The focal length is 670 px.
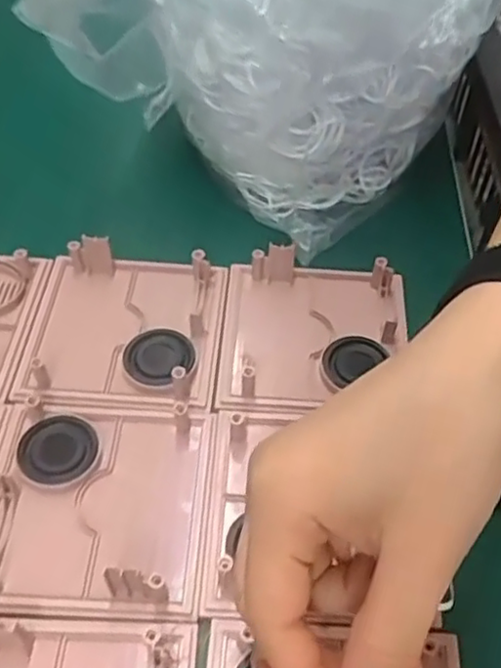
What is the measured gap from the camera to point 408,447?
0.189 m

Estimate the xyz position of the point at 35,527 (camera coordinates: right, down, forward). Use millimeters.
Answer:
(-100, 91, 314)

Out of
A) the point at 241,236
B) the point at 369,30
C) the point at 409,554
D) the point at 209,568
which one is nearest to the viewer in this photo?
the point at 409,554

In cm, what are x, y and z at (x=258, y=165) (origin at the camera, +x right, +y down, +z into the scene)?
(0.5, -10.9, 44.5)

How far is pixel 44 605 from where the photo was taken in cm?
29.3

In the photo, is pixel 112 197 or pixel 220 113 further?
pixel 112 197

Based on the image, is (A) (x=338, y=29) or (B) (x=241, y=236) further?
(B) (x=241, y=236)

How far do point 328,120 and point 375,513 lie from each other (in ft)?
0.975

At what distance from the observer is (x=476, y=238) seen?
1.534 ft

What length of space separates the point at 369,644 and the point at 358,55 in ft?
1.066

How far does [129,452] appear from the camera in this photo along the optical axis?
34.3 centimetres

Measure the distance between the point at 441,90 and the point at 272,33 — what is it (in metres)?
0.124

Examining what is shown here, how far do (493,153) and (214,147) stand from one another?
17.9 centimetres

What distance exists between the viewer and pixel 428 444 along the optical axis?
191 millimetres

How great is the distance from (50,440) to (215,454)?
8.3 centimetres

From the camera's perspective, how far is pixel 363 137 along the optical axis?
45.0 cm

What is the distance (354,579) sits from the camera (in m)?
0.216

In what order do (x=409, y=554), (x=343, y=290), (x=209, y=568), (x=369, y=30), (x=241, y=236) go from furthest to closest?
(x=241, y=236) → (x=343, y=290) → (x=369, y=30) → (x=209, y=568) → (x=409, y=554)

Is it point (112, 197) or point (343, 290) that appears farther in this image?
point (112, 197)

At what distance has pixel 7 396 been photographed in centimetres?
36.3

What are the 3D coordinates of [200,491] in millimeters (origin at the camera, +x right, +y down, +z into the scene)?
(-25, 79, 332)

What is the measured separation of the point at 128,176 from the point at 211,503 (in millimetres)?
270

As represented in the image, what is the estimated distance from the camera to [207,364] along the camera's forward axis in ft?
1.232
